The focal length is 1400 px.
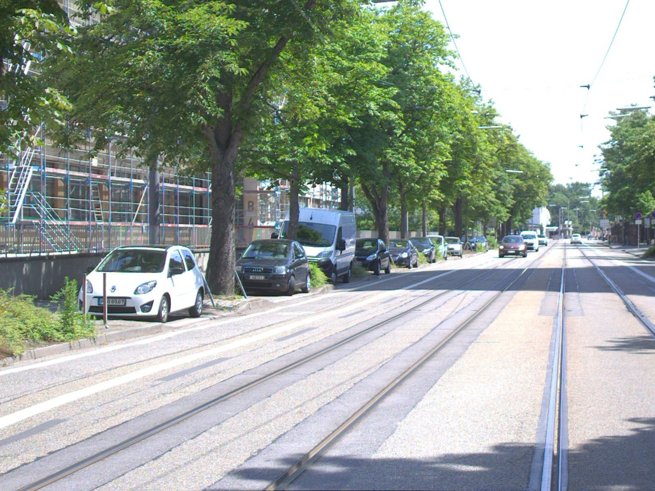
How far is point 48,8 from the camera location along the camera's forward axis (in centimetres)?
1946

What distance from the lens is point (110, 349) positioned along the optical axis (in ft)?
65.1

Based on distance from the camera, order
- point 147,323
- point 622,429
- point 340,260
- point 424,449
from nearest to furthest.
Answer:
point 424,449
point 622,429
point 147,323
point 340,260

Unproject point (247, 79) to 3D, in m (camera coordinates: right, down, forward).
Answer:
(-1.84, -3.76, 32.04)

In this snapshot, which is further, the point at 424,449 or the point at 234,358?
the point at 234,358

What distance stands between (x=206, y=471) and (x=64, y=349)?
1116 cm

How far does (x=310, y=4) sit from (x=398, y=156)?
28615 millimetres

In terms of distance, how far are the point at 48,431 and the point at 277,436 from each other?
1947 millimetres

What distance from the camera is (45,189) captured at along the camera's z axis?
196 feet

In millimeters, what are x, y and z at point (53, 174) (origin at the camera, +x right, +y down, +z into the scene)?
(-10935, -2823, 56124)

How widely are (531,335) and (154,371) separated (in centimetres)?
716

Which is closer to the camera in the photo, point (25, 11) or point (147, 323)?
point (25, 11)

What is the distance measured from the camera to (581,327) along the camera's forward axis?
22880 mm

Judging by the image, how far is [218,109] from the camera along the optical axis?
2862 centimetres

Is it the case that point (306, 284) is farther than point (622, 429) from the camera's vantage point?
Yes

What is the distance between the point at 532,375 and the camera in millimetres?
15124

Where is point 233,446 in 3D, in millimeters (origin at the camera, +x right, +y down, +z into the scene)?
(-681, 1452, 10212)

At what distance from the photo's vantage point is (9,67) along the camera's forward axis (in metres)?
19.7

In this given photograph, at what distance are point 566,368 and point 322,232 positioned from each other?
30542 millimetres

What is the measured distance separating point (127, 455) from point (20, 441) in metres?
1.35

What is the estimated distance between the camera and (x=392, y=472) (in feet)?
29.7

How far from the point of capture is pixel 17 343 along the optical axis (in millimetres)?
18683

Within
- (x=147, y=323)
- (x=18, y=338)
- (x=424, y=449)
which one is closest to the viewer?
(x=424, y=449)
